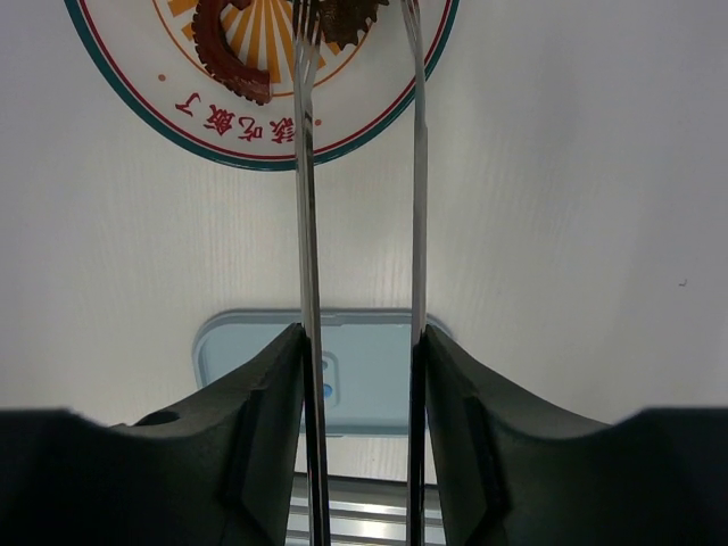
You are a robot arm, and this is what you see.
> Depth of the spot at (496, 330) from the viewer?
Roughly 30.6 centimeters
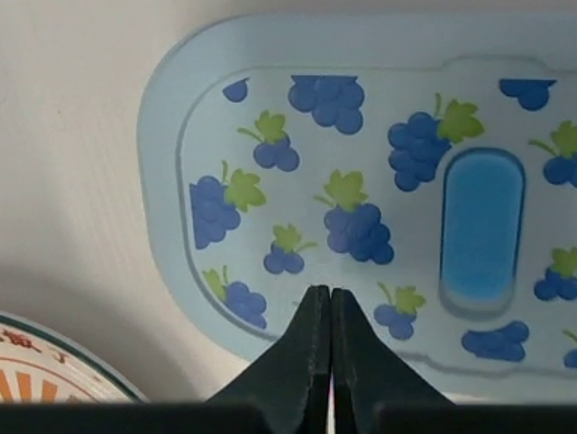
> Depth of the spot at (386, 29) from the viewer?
Roughly 13.6 centimeters
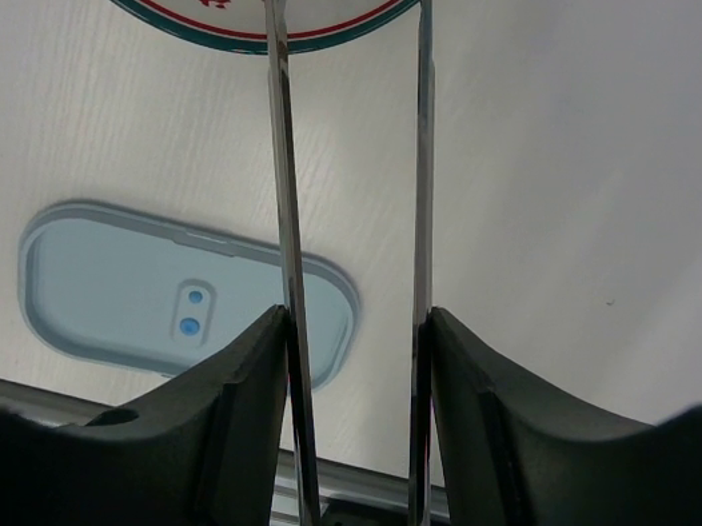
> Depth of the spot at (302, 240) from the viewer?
Roughly 28.5 centimeters
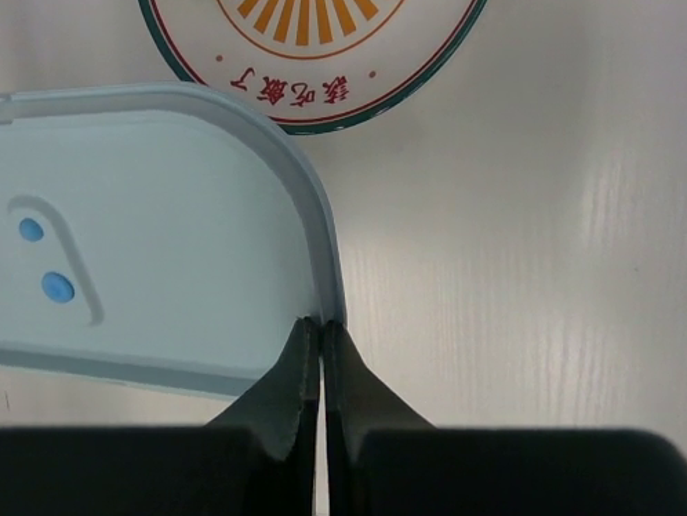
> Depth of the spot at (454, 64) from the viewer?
Roughly 26.4 centimeters
